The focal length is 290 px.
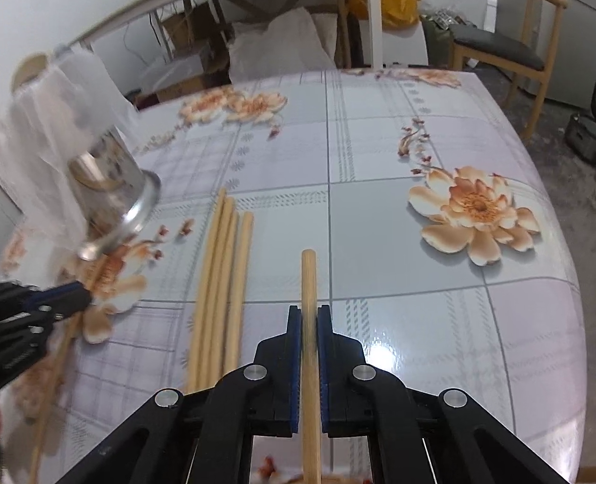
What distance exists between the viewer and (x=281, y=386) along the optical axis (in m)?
0.075

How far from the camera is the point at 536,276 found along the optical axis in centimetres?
14.5

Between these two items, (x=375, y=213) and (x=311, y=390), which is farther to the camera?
(x=375, y=213)

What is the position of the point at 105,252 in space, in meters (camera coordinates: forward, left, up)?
(0.224, 0.177, -0.009)

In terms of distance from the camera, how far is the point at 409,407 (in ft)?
0.199

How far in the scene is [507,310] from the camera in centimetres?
13.8

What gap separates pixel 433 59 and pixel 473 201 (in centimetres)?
170.3

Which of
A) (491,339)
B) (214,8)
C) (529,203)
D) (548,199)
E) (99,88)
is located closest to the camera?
(491,339)

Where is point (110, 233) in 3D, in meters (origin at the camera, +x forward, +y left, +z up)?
(0.224, 0.171, 0.008)

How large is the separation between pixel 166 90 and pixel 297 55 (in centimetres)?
61.2

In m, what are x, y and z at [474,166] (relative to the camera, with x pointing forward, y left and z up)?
(0.213, -0.152, 0.067)

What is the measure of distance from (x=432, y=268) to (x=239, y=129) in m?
0.247

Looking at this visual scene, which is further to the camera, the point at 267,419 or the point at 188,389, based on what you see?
the point at 188,389

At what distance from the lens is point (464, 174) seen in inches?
8.20

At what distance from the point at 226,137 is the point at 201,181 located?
70 mm

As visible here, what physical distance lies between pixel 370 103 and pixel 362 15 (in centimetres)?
144.9

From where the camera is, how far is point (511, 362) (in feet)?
0.392

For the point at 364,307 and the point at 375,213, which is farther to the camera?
the point at 375,213

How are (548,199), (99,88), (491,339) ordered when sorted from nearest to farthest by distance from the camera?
1. (491,339)
2. (99,88)
3. (548,199)

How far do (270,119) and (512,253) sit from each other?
0.270 m

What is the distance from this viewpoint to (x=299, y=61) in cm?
118.1

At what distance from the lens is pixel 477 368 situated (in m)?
0.124

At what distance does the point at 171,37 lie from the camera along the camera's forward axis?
1247 millimetres
